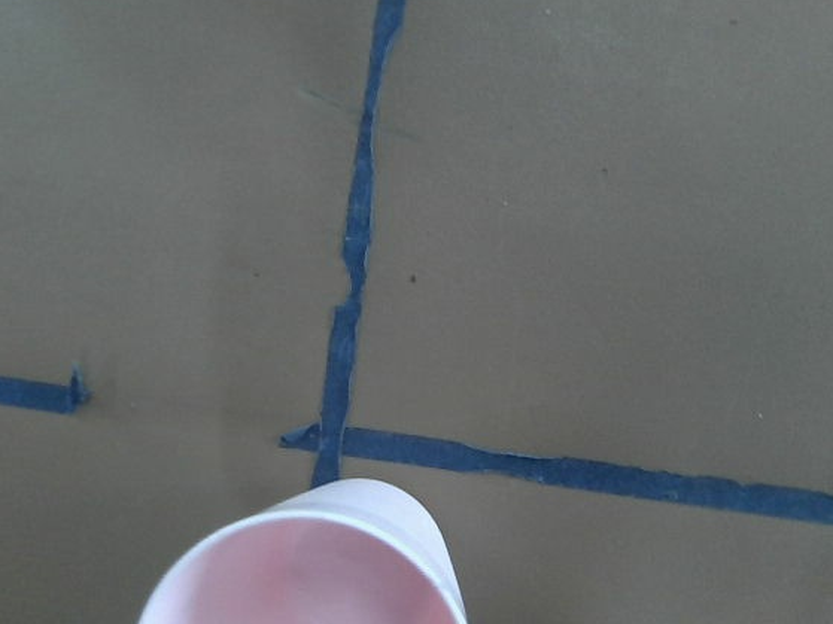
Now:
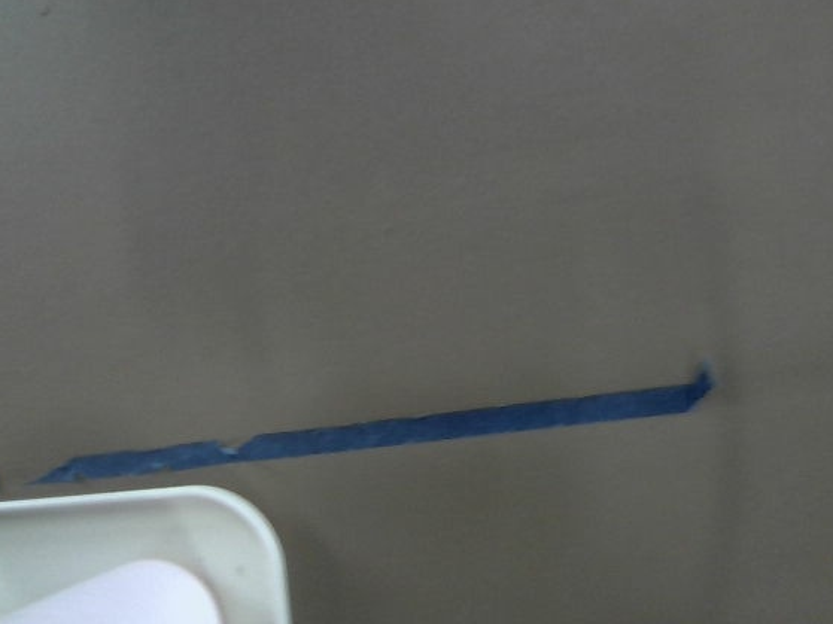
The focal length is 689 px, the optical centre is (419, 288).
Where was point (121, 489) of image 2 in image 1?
out of view
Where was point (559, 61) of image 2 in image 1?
[22, 16]
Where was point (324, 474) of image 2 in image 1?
out of view
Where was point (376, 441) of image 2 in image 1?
out of view
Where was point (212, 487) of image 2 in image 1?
out of view
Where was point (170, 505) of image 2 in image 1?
out of view
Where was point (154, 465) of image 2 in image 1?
out of view
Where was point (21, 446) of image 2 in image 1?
out of view
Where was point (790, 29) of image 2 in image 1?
[243, 49]
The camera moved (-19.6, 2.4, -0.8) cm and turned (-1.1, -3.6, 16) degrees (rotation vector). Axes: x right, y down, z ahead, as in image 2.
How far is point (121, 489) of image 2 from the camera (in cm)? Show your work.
Same point in image 1: out of view, so can't triangulate
Estimated depth: about 27.8 cm
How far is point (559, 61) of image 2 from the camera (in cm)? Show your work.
Same point in image 1: (22, 16)
Lens distortion: small
Corrected for the turn = (22, 16) rotated by (1.1, 3.6, -16) degrees = (16, 122)
Disparity in x = 16 - 559 = -543 px
Pixels from centre = 16 - 419 = -403 px
Depth = (focal length * move right - pixels from centre * move ahead) / disparity = (689 * (-19.6) - (-403) * (-0.8)) / (-543) = (-13504.4 - 322.4) / (-543) = -13826.8 / (-543) = 25.5 cm
